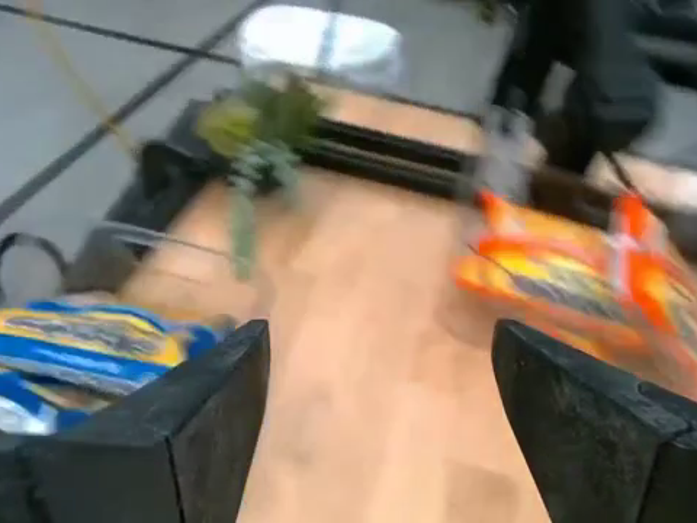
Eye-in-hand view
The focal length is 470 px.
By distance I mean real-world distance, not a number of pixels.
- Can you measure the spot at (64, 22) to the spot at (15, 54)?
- 40 cm
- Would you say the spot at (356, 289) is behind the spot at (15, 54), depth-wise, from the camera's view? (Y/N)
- N
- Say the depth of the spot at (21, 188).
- 170 cm
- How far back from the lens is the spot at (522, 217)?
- 40 cm
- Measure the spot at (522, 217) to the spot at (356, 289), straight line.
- 15 cm
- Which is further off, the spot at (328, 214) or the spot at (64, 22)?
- The spot at (64, 22)
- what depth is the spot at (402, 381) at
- 36 cm
